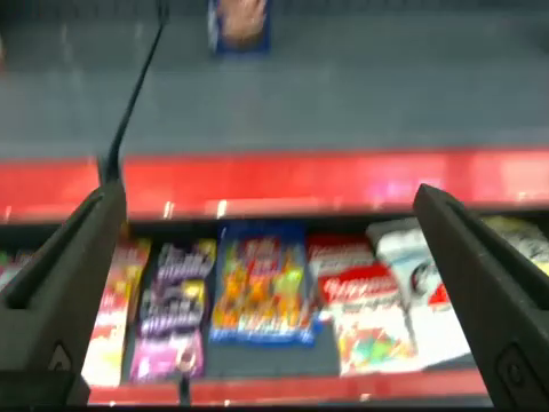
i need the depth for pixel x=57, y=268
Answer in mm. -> Approximately 82 millimeters.
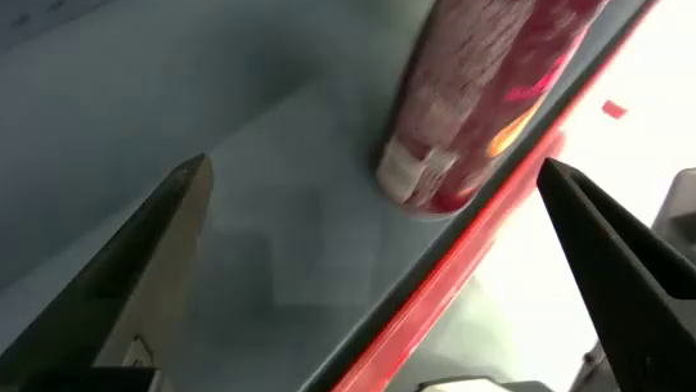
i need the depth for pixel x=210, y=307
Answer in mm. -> Approximately 206 millimeters.
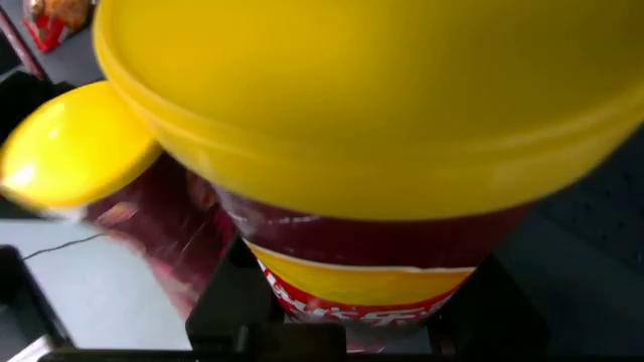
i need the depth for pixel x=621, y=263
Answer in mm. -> Approximately 282 millimeters.
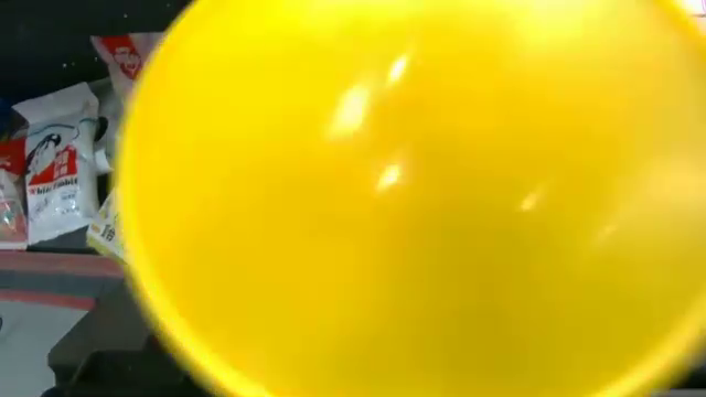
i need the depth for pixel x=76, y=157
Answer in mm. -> Approximately 499 millimeters.
